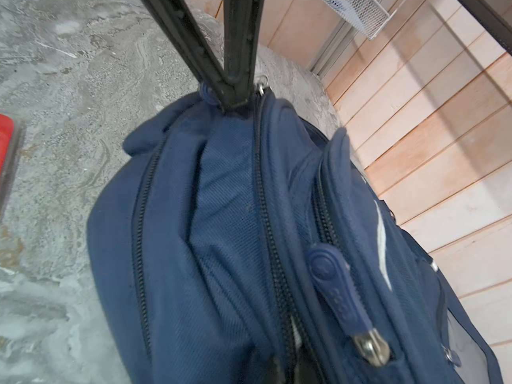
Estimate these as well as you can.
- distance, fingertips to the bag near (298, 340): 16 mm
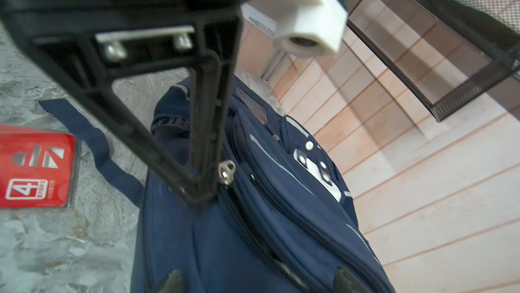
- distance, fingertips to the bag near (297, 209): 47 mm
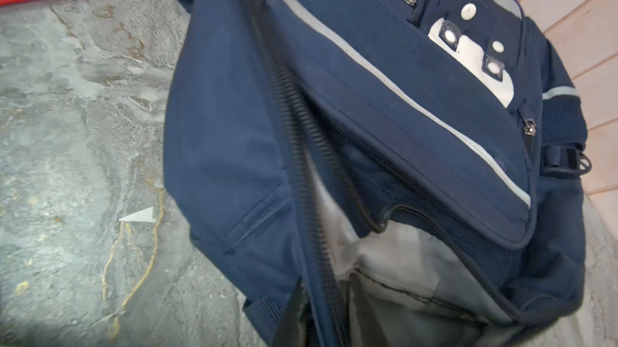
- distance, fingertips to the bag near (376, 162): 70 mm
